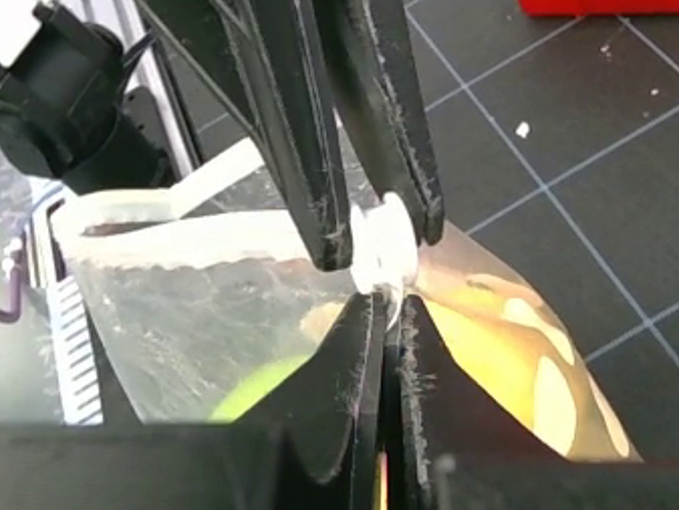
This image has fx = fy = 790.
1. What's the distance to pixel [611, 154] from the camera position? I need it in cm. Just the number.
44.2
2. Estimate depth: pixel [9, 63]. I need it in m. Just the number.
0.448
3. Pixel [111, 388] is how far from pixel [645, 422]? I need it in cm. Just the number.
31.1
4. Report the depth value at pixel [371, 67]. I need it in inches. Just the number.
4.7
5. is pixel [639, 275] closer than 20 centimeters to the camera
Nope.
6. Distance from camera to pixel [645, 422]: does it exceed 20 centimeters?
Yep.
